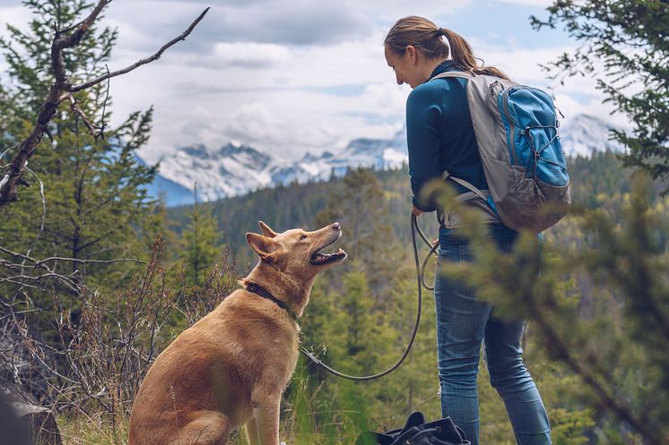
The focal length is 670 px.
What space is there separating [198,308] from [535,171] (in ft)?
9.50

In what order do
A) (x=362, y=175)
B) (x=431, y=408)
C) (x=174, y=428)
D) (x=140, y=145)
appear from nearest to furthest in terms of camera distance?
(x=174, y=428) → (x=140, y=145) → (x=431, y=408) → (x=362, y=175)

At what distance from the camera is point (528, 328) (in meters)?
1.31

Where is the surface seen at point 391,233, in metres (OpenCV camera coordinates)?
(3.53, 0.67, 41.50)

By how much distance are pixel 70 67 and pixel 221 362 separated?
1691cm

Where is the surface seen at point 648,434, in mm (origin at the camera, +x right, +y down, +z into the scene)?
(611, 413, 1300)

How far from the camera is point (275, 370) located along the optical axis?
357cm

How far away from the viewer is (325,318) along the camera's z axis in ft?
74.1

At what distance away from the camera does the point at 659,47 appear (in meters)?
12.0

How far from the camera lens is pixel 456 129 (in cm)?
333

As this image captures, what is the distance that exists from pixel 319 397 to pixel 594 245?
2941 millimetres

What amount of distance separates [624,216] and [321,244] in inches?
119

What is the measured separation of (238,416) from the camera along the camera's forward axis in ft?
11.5

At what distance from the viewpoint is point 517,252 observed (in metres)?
1.31

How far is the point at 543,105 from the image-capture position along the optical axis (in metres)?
3.29

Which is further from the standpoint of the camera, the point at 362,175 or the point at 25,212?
the point at 362,175

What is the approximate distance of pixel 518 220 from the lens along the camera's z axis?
10.4ft

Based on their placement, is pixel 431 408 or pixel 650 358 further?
pixel 431 408

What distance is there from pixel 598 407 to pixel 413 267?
44.0 meters

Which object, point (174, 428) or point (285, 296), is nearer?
point (174, 428)

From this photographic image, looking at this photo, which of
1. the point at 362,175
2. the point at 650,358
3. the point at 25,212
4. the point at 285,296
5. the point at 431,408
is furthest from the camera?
the point at 362,175

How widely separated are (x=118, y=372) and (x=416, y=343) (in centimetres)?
2536

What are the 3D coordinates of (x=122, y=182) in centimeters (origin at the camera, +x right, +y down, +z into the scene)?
(-541, -103, 1706)
